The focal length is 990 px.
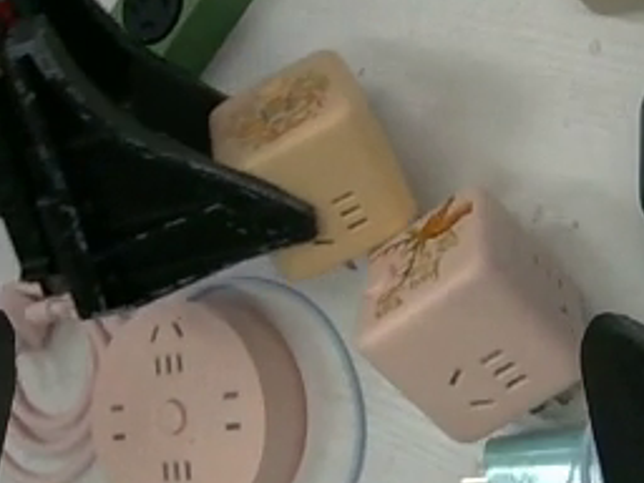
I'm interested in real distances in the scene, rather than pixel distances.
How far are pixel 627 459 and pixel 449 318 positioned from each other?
17.9 centimetres

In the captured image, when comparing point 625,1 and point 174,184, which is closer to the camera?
point 174,184

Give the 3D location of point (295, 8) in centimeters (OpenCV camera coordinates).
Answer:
(-1.2, -10.4, 44.1)

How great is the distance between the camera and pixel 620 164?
354 millimetres

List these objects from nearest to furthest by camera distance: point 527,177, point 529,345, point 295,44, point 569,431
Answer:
point 529,345 → point 569,431 → point 527,177 → point 295,44

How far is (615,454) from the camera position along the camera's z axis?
0.445 feet

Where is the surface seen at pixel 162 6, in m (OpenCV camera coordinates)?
(-0.073, -0.107, 0.445)

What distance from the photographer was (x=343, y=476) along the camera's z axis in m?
0.41

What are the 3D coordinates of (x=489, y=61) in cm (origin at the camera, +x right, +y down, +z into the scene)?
(6.5, -7.0, 38.6)

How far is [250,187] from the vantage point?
0.33 metres

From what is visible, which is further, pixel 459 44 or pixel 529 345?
pixel 459 44

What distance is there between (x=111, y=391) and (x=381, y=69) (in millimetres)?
186

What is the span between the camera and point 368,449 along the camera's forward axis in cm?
40.3

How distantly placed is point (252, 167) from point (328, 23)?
0.393 feet

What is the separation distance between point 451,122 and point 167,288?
134mm

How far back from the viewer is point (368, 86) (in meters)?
0.42

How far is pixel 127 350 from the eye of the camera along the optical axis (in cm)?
44.3

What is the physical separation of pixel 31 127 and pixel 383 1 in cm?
18.2

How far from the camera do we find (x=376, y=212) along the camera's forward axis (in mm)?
348

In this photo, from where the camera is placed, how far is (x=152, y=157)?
30.7 cm

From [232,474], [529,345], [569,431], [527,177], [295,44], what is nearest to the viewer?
[529,345]

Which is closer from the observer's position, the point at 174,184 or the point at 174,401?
the point at 174,184

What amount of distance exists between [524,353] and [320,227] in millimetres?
84
